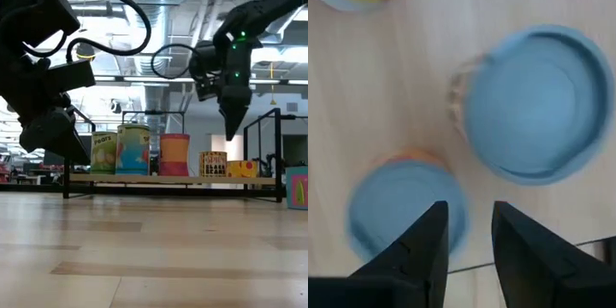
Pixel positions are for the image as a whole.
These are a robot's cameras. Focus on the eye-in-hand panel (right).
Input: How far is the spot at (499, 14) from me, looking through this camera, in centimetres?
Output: 19.9 cm
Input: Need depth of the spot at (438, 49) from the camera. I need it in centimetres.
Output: 19.5 cm
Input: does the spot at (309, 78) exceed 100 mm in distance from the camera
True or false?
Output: true
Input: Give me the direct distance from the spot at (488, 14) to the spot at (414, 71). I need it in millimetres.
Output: 58 mm
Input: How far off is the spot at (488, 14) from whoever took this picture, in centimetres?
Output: 19.7 cm
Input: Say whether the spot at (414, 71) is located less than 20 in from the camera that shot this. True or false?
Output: true
